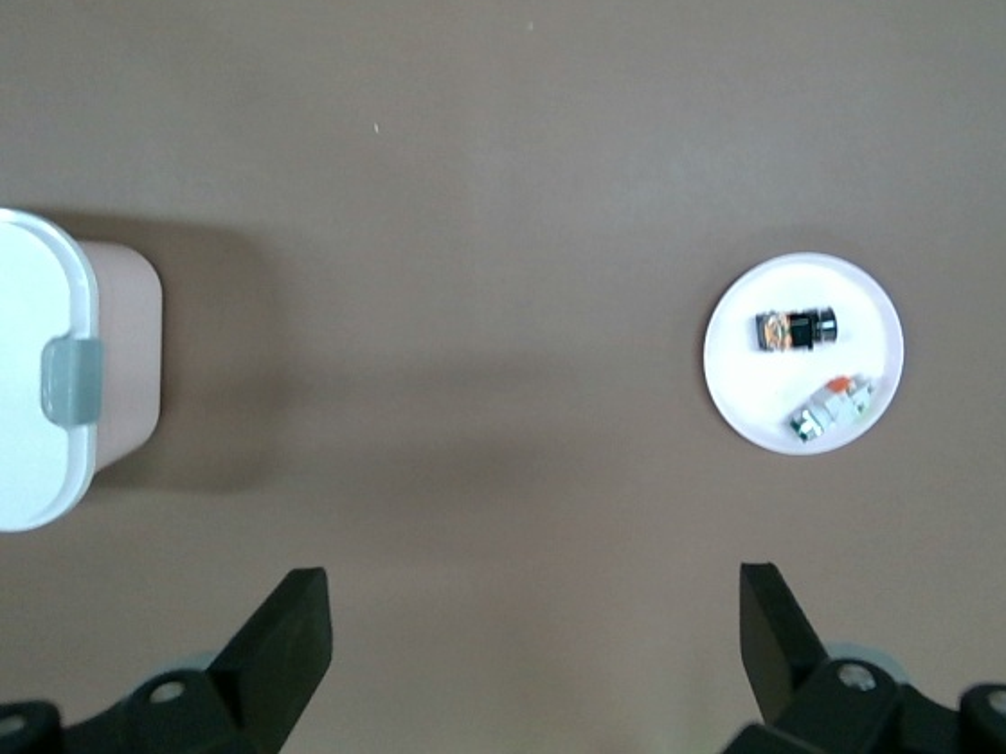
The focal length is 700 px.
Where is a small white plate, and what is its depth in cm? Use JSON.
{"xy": [738, 369], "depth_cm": 65.0}
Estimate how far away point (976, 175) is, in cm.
63.7
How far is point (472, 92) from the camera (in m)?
0.631
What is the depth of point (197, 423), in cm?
66.1
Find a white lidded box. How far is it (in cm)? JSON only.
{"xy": [36, 432], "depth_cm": 50.3}
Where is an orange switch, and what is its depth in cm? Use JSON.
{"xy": [796, 328], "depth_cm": 63.4}
